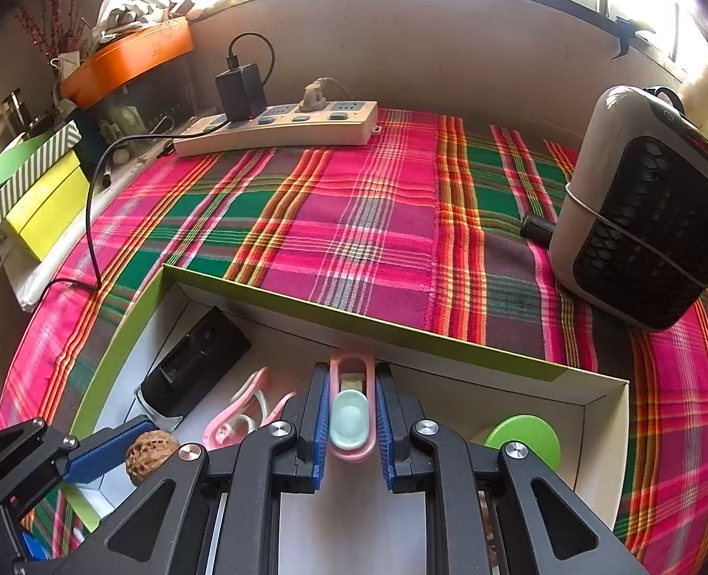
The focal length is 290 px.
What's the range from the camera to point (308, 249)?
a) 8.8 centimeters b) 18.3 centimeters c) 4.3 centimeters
b
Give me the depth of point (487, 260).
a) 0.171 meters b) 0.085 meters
a
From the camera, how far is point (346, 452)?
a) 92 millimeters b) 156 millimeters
a
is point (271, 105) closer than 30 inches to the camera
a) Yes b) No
a
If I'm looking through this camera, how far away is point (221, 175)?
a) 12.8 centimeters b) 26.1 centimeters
b
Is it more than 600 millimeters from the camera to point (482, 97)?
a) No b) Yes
a
